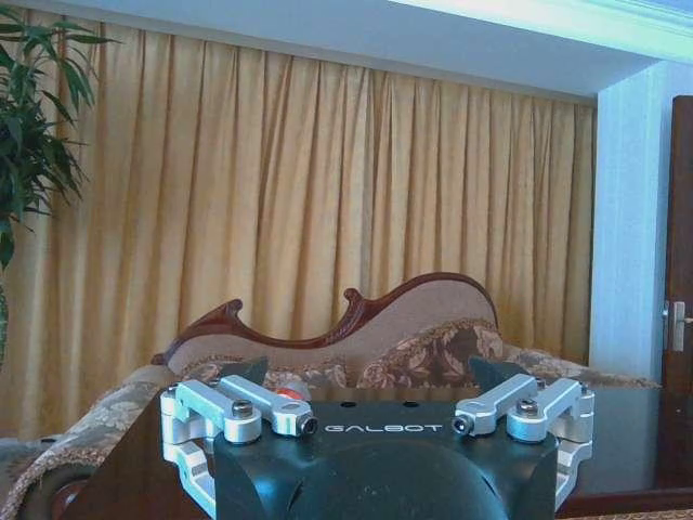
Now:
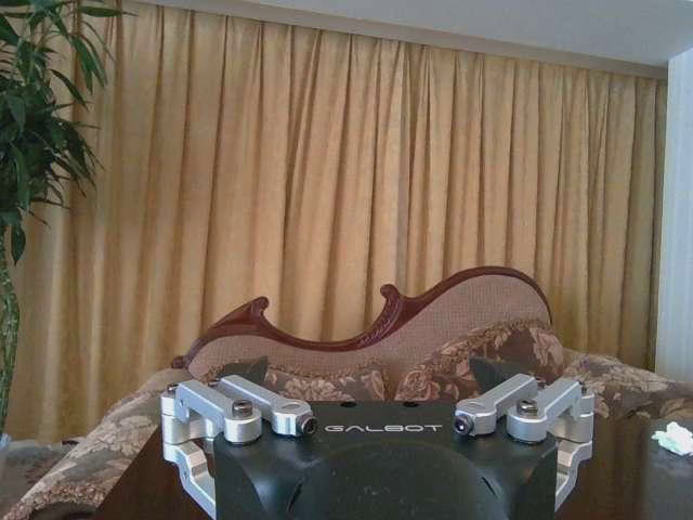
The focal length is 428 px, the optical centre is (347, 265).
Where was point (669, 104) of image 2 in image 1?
[598, 131]
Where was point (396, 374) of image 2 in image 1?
[357, 367]
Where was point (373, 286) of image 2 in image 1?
[338, 290]
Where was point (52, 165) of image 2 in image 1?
[39, 177]
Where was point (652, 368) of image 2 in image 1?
[589, 364]
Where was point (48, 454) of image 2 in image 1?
[27, 451]
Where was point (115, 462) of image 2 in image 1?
[111, 434]
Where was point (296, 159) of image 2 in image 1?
[268, 173]
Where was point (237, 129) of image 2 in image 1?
[214, 145]
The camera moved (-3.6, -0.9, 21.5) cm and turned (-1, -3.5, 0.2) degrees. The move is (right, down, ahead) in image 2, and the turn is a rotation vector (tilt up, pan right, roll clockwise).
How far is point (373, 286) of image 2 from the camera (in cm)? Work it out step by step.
In image 1: (338, 290)
Lens distortion: small
With the camera's turn undone = (338, 290) rotated by (1, 3.5, -0.2) degrees = (364, 283)
Parallax in x = 364 - 373 = -9 px, too small to triangulate
Depth ≈ 242.1 cm
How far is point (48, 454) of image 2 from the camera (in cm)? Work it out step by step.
In image 1: (27, 451)
Lens distortion: small
With the camera's turn undone = (27, 451) rotated by (1, 3.5, -0.2) degrees = (69, 436)
Parallax in x = 69 - 48 = 21 px
Pixels from centre = 69 - 347 = -278 px
Depth = (focal length * move right - pixels from centre * move ahead) / parallax = (428 * (-3.6) - (-278) * 21.5) / 21 = (-1540.8 - (-5977)) / 21 = 4436.2 / 21 = 211.2 cm
